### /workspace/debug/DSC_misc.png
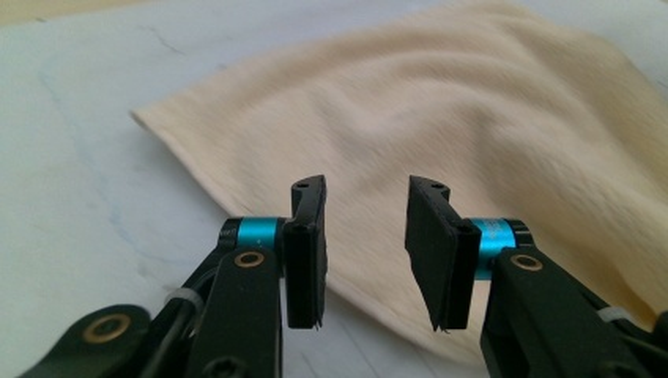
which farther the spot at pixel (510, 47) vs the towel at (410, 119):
the spot at pixel (510, 47)
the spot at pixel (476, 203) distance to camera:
18.7 cm
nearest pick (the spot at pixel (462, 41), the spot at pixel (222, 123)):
the spot at pixel (222, 123)
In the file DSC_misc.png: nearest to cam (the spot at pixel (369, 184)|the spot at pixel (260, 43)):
the spot at pixel (369, 184)
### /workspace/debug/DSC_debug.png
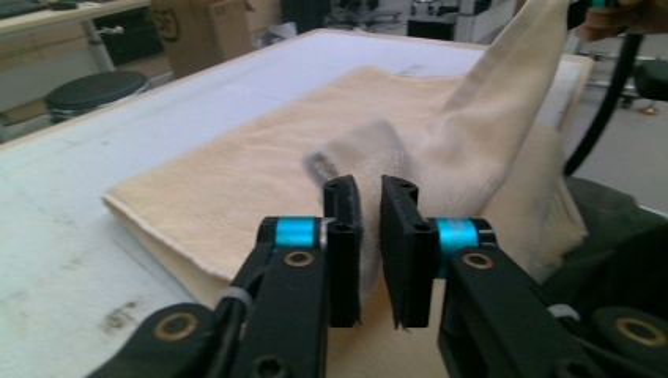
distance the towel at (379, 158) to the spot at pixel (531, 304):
11.0 cm
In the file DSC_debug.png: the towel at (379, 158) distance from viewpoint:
16.2 cm
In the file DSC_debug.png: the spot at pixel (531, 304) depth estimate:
5.7 cm
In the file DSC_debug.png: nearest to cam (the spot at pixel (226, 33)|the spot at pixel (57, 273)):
the spot at pixel (57, 273)
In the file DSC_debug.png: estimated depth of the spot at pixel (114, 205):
27.5 cm
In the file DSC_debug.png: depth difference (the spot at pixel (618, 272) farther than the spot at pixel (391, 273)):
19.3 cm
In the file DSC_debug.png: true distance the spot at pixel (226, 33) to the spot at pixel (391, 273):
232.1 cm
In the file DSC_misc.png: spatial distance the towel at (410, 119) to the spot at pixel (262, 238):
15.4 cm
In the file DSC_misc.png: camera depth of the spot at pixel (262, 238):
8.1 cm
